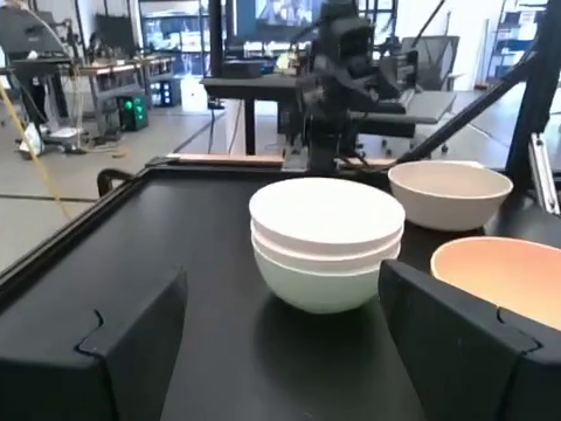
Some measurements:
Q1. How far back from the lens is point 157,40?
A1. about 5.2 metres

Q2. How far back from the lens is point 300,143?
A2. about 0.9 metres

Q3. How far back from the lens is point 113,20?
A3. about 4.6 metres

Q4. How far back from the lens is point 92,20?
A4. about 4.6 metres

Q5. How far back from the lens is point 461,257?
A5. about 0.4 metres

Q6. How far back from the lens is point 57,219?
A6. about 2.5 metres

